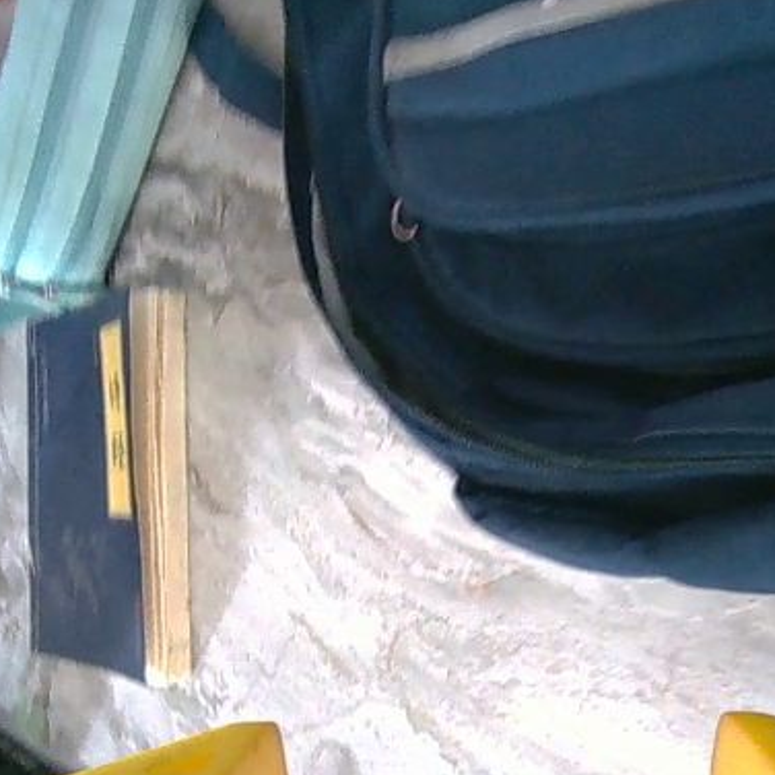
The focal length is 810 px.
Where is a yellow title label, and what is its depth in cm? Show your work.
Position in the image: (110, 337)
Edge pixels: (110, 322), (121, 518)
Size in the image = √((121 − 110)² + (518 − 322)²) = 196 px
Physical size ≈ 9.5 cm
Distance from the camera = focal length × physical size / size in the image = 810 × 9.5 / 196 = 39.3 cm
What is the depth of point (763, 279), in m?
0.181
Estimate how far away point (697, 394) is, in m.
0.187
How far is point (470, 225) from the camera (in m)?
0.213
